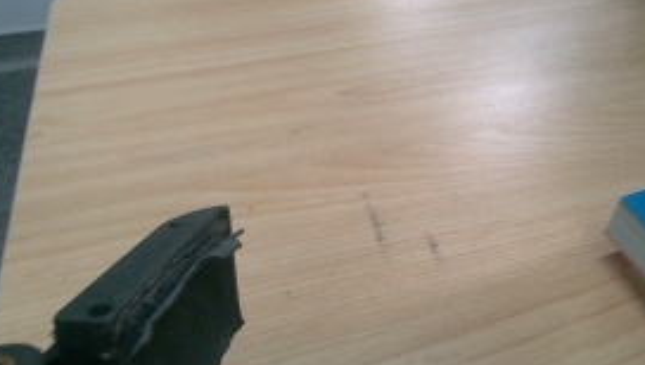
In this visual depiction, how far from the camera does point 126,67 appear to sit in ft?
1.070

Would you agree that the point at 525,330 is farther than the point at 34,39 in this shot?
No

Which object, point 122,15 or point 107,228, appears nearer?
point 107,228

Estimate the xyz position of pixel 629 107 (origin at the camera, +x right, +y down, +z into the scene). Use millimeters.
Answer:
(179, -44, 280)

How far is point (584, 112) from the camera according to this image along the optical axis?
27.8 centimetres

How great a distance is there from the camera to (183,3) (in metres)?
0.383

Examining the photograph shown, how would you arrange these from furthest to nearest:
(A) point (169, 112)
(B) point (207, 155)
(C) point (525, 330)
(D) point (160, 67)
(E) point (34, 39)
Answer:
(E) point (34, 39) → (D) point (160, 67) → (A) point (169, 112) → (B) point (207, 155) → (C) point (525, 330)

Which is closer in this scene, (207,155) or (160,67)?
(207,155)

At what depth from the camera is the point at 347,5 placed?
37.5 cm

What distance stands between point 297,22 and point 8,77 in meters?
1.300

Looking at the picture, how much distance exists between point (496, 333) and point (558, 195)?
0.084m

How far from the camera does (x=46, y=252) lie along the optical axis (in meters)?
0.227

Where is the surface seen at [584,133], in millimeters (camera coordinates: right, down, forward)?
(143, -27, 264)

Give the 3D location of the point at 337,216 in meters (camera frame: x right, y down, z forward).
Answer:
(0.008, 0.016, 0.231)

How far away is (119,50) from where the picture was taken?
341 mm

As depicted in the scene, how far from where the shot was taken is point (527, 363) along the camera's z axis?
174mm

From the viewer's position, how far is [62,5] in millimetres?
385

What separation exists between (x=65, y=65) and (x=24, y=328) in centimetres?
18.4

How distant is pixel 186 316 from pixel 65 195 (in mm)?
198

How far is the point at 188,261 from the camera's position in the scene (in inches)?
3.17

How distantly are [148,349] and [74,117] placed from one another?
0.838 feet

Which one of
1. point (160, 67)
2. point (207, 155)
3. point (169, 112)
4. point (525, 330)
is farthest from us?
point (160, 67)

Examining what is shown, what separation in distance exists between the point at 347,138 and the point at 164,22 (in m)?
0.174
